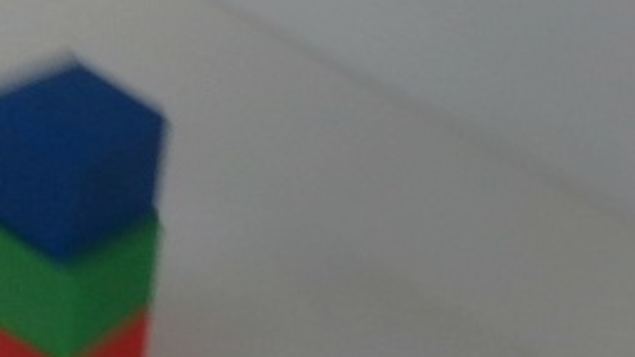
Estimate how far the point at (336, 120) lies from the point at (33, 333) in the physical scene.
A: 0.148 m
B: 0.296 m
B
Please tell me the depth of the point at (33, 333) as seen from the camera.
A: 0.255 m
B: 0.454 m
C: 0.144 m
B
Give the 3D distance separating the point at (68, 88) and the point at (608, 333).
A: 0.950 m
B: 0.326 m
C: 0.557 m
B
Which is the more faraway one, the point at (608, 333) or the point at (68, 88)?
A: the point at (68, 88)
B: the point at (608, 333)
B
